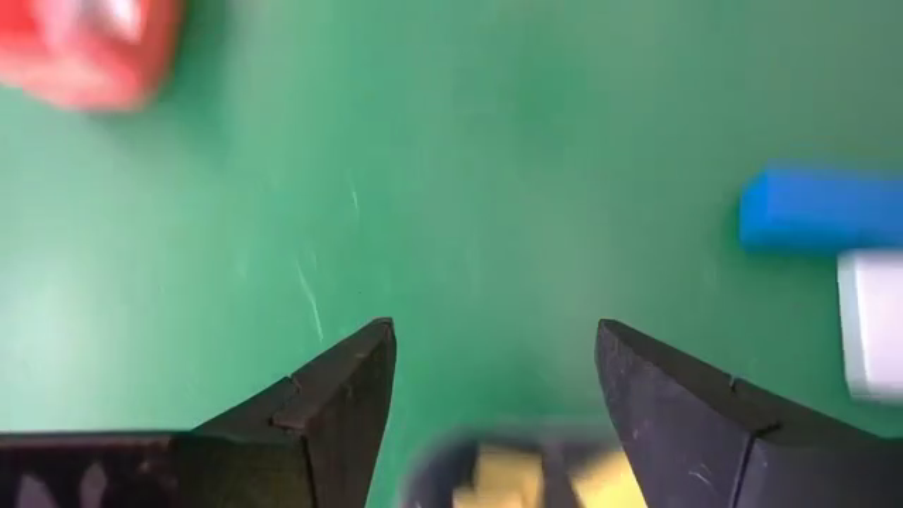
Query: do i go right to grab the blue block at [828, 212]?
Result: Yes
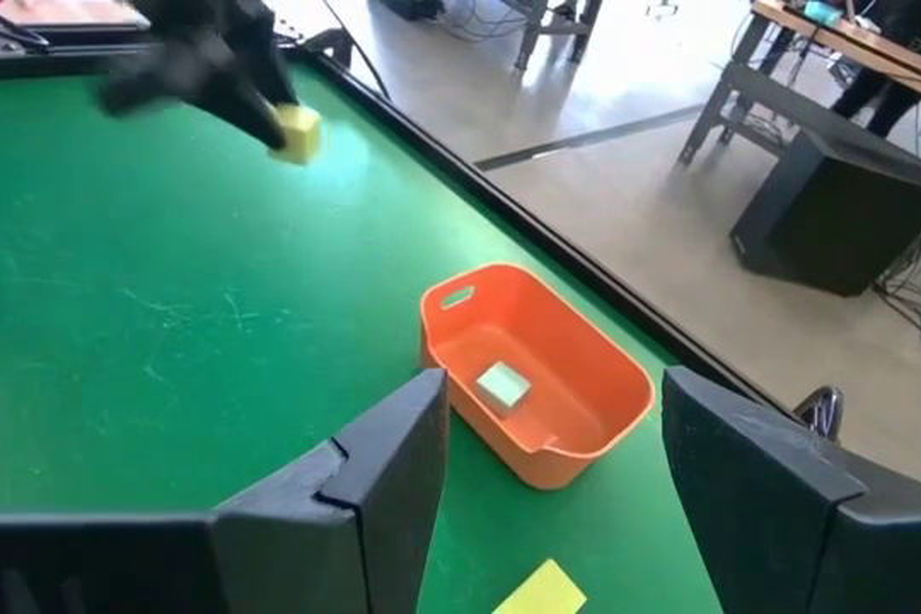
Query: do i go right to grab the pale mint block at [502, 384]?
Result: No
